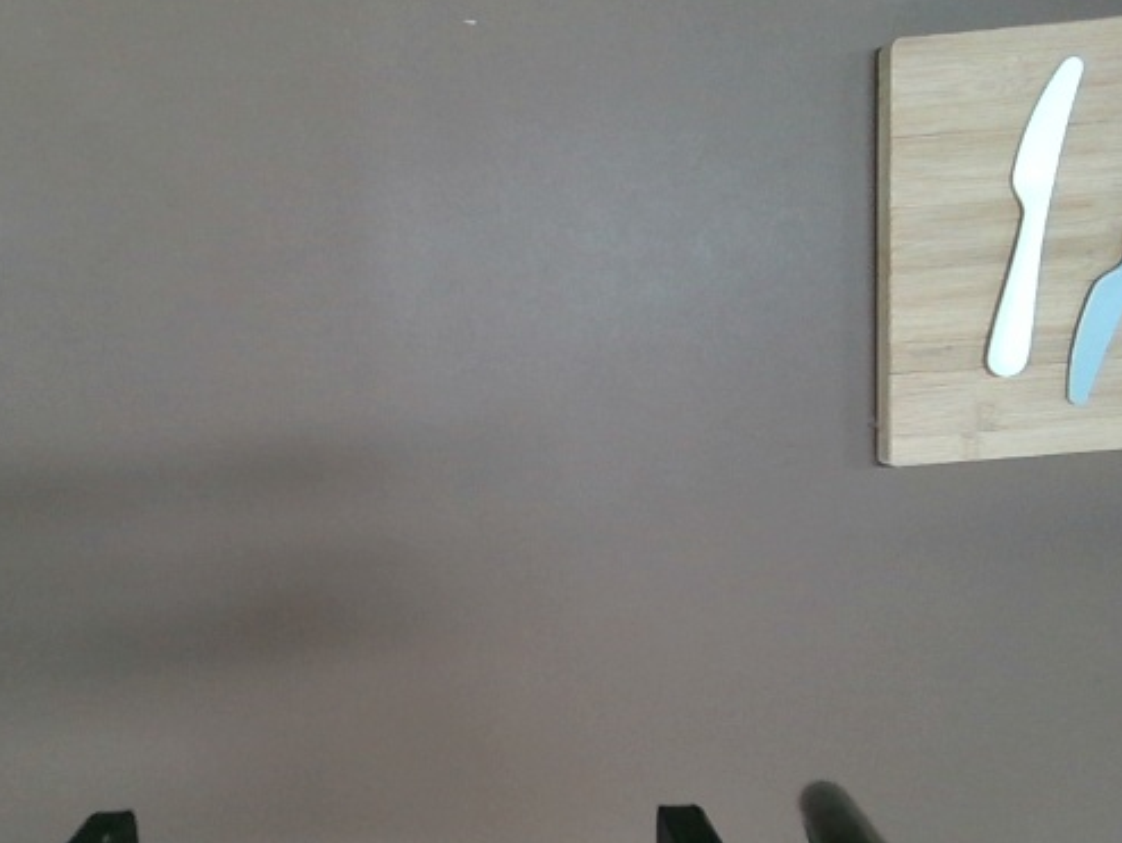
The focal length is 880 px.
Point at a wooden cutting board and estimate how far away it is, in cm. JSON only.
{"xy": [957, 94], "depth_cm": 48.1}
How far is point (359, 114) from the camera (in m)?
0.497
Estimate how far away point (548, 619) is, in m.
0.551
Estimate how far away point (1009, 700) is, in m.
0.562
